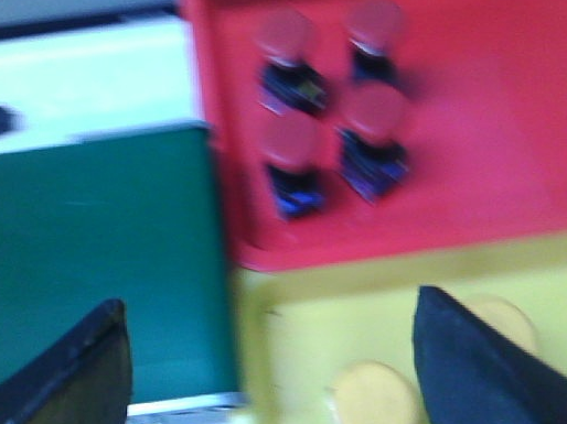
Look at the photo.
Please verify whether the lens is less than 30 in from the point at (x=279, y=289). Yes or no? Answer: Yes
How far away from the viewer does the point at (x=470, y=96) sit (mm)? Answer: 406
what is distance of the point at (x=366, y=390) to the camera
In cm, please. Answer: 25.2
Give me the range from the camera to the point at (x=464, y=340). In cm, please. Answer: 9.1
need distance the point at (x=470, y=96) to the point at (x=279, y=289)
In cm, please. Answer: 20.7
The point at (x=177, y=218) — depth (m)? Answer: 0.296
